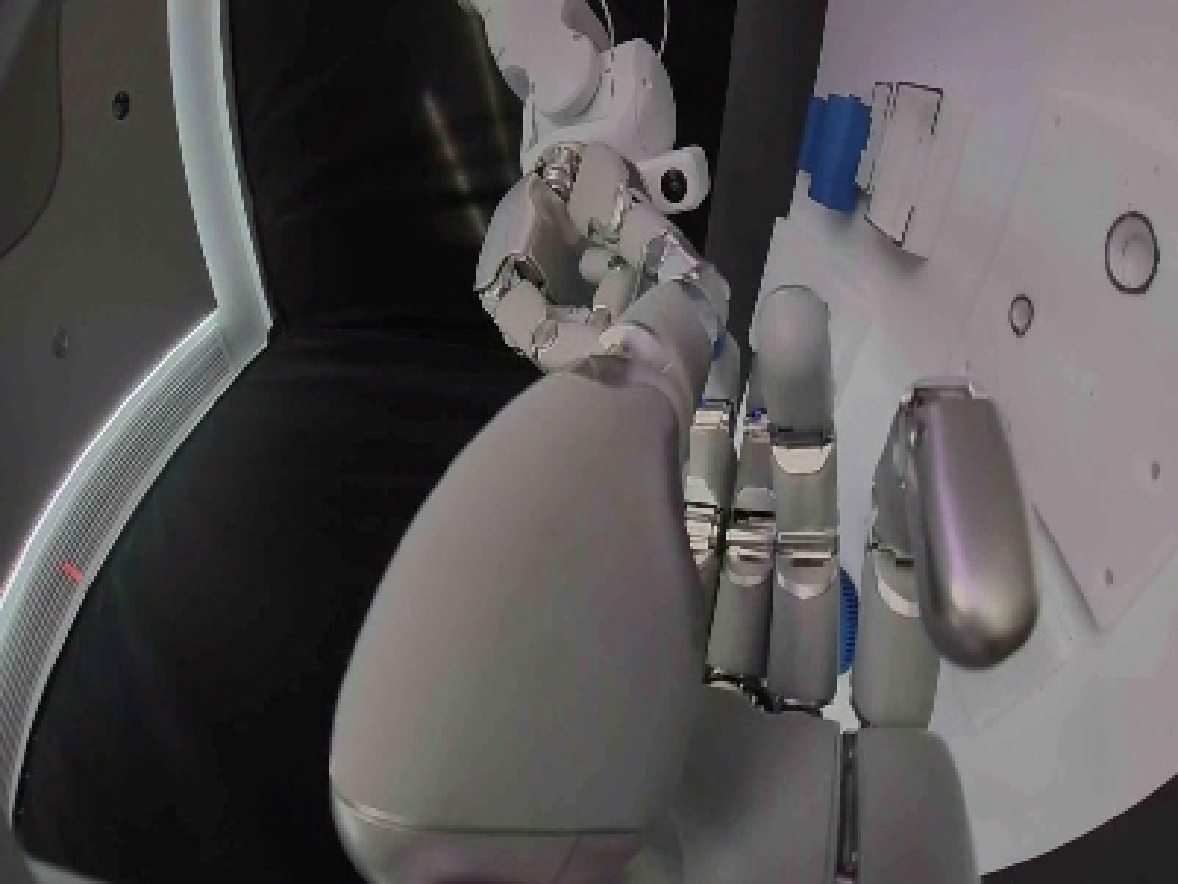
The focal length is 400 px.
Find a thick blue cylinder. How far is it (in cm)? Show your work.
Pixel: (835, 145)
Opposite edges: (830, 206), (850, 96)
Apparent span = √((850 − 830)² + (206 − 96)²) = 112 px
True span ≈ 6.0 cm
Depth = focal length × true span ÷ apparent span = 400 × 6.0 ÷ 112 = 21.4 cm
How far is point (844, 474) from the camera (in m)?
0.241
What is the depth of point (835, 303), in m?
0.238
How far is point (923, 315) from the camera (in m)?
0.169
